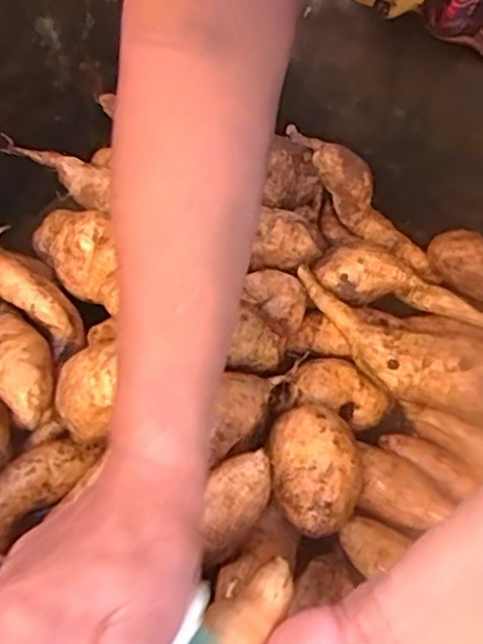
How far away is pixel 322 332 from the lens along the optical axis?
481mm

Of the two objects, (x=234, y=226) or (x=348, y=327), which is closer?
(x=234, y=226)

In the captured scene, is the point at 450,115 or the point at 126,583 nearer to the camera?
the point at 126,583

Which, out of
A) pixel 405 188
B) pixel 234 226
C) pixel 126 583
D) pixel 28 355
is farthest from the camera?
pixel 405 188

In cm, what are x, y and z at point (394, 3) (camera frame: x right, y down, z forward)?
(7.4, -15.4, 30.0)

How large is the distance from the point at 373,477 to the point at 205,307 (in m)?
0.200

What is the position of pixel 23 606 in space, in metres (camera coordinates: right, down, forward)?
(-0.077, 0.099, 0.233)

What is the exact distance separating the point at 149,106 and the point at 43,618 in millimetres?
213

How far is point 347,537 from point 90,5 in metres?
0.458

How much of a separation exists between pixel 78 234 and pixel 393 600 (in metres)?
0.316

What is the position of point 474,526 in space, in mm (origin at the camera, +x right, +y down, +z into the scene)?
(93, 81, 275)

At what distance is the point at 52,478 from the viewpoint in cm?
40.9

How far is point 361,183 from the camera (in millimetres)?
521

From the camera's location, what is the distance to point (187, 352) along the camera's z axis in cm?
27.8

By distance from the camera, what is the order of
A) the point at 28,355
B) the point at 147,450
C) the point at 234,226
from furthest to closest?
the point at 28,355 > the point at 234,226 > the point at 147,450

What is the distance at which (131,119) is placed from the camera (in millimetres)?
296

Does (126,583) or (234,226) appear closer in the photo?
(126,583)

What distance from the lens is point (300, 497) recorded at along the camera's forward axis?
380mm

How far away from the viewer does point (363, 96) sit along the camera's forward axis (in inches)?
20.47

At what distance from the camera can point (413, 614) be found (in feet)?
0.876

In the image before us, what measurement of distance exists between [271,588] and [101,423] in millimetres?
135

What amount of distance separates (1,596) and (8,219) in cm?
38.0

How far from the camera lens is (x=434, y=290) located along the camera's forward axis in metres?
0.490
